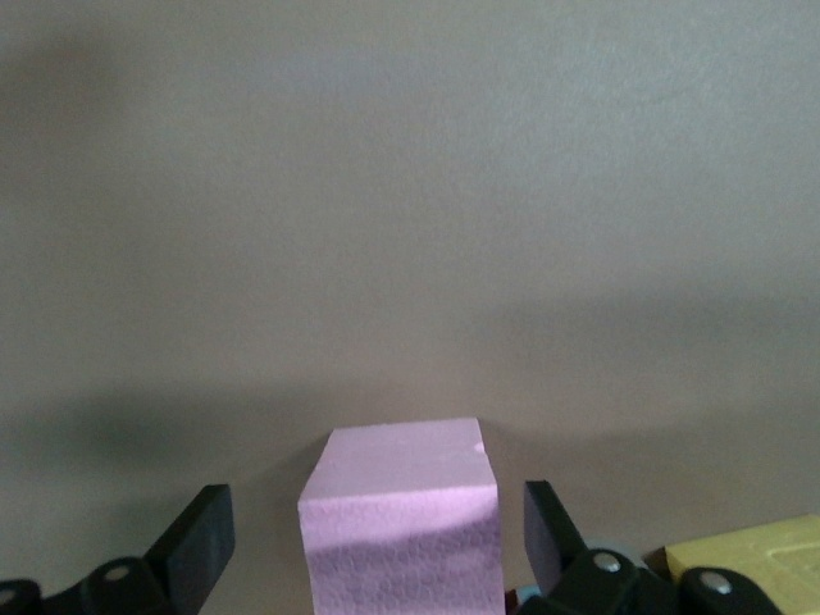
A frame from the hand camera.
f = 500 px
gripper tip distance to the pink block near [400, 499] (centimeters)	2.1
